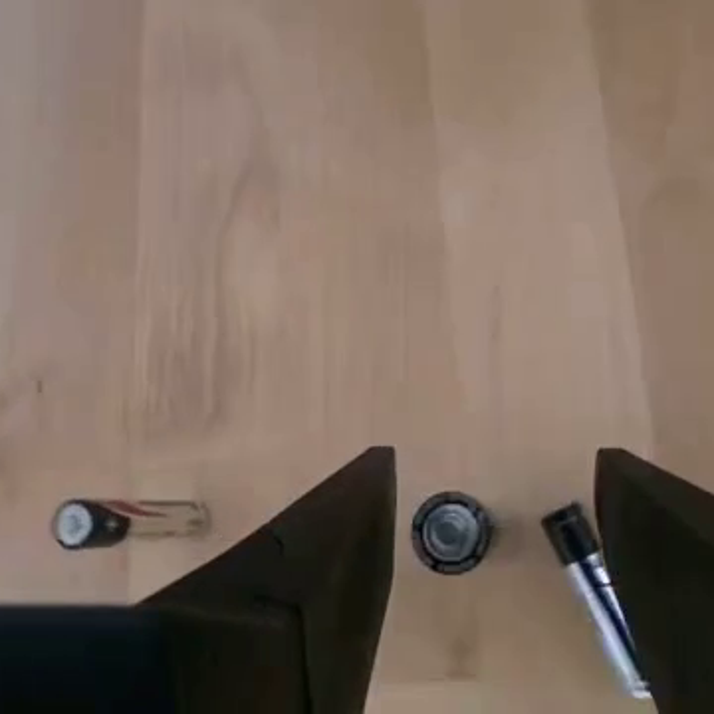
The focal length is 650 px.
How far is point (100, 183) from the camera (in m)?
0.200
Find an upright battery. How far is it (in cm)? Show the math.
Pixel: (453, 534)
Opposite edges: (452, 492), (452, 574)
Apparent size = 574 - 492 = 82 px
Actual size ≈ 1.4 cm
Depth = focal length × actual size / apparent size = 650 × 1.4 / 82 = 11.1 cm
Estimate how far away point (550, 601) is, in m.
0.149
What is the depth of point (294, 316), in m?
0.178
